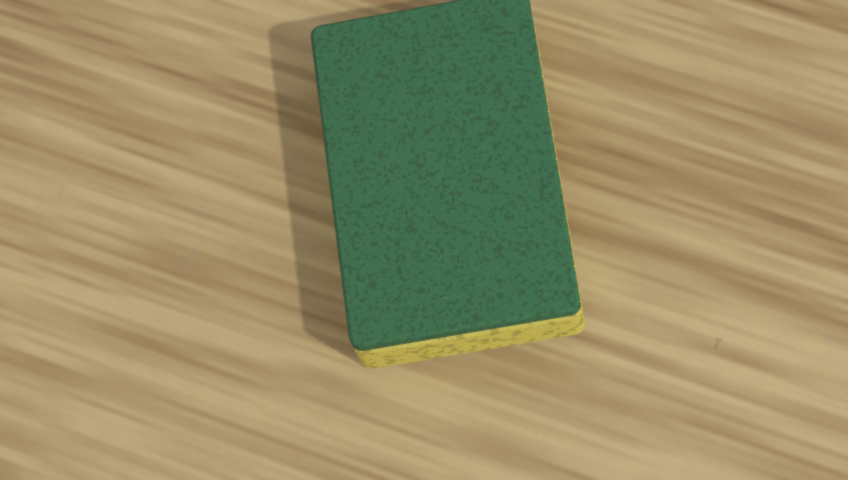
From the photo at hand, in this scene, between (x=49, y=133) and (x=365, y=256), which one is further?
(x=49, y=133)

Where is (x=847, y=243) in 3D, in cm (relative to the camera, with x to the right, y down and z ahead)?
(12.0, 0.1, 60.6)

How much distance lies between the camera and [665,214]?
0.616 metres

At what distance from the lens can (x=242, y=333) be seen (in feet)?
2.039

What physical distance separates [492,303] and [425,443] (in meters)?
0.046

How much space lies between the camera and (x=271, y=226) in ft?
2.072

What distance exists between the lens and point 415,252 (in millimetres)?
597

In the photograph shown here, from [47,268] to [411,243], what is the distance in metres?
0.116

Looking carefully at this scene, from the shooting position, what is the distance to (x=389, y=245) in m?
0.598

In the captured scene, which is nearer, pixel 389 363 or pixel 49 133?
pixel 389 363

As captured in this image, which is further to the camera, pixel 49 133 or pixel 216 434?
pixel 49 133

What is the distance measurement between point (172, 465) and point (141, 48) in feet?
0.435

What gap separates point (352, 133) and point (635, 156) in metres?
0.083

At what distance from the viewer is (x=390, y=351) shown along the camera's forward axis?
1.961 ft

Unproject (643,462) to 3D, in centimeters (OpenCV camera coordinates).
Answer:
(6.1, 6.2, 59.3)

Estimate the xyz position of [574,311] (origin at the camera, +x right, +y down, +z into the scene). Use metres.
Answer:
(0.041, 0.020, 0.587)

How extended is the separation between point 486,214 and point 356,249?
0.124 feet

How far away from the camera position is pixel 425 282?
59.3 centimetres

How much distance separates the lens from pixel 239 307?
624mm

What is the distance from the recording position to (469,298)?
0.590m

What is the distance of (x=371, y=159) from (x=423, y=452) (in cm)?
8.4
